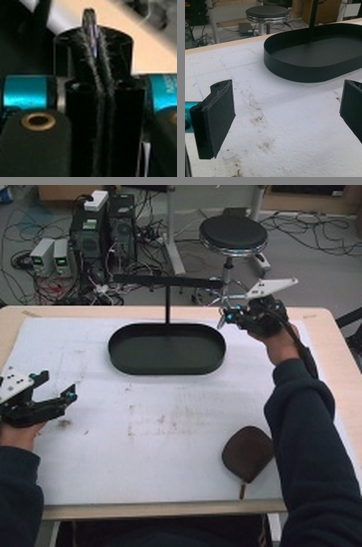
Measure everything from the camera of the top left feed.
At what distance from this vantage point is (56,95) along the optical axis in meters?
0.09

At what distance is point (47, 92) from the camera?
9.3cm

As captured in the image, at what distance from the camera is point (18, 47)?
330 mm

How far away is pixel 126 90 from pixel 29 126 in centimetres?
2.8

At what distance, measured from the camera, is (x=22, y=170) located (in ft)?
0.20

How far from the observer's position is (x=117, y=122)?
0.309ft

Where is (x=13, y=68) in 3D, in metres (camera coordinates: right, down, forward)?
(-0.062, -0.016, 0.318)

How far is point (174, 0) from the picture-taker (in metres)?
1.59

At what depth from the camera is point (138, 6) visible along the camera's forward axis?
59.92 inches

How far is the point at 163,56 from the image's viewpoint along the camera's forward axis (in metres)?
0.40

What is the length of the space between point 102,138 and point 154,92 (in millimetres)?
17

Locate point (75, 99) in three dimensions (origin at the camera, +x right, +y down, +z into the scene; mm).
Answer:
(-3, 2, 91)

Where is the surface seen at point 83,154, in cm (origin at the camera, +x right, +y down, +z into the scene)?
(-0.1, 1.6, 9.6)

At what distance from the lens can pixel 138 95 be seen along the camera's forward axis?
92mm
